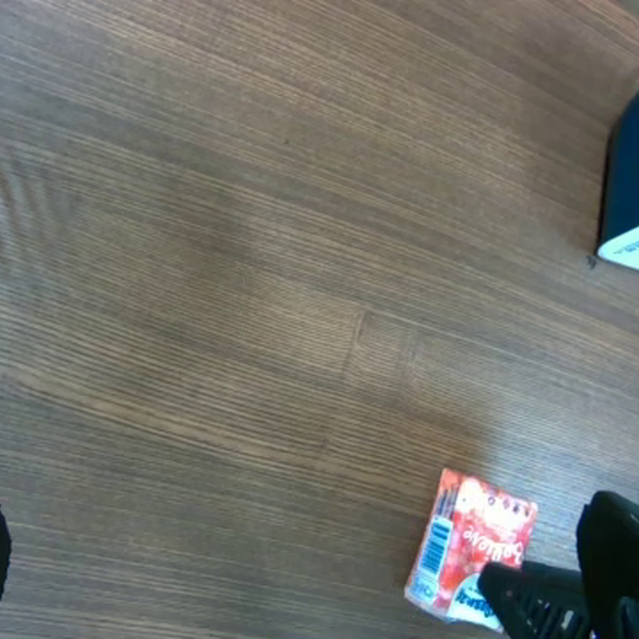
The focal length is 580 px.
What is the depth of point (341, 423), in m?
0.323
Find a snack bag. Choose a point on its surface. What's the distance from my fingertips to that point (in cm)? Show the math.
Where the fingertips would meet: pixel (291, 525), depth ~ 9.5 cm
Snack bag: pixel (478, 533), depth ~ 31.2 cm
Forward = object depth - fingertip depth = 31.2 - 9.5 = 21.7 cm
Right of the fingertips ~ 9.9 cm
Down from the fingertips ~ 8.2 cm
Straight-line distance = sqrt(forward**2 + right**2 + down**2) = sqrt(21.7**2 + 9.9**2 + 8.2**2) = 25.2 cm
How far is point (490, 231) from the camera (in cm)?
36.5
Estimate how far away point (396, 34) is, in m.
0.358
